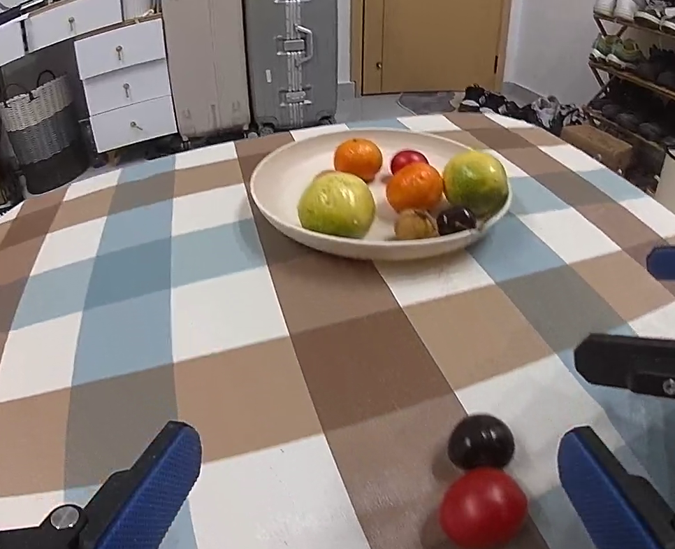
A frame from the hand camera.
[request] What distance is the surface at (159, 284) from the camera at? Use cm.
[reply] ~27.0 centimeters
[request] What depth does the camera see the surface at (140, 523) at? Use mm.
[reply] ~73 millimeters
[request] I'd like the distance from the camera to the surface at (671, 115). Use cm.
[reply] ~118.5 centimeters
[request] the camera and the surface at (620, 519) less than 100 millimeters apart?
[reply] Yes
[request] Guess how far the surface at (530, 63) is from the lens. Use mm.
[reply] ~2082 millimeters
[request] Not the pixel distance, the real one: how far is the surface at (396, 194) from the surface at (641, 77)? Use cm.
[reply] ~152.0 centimeters
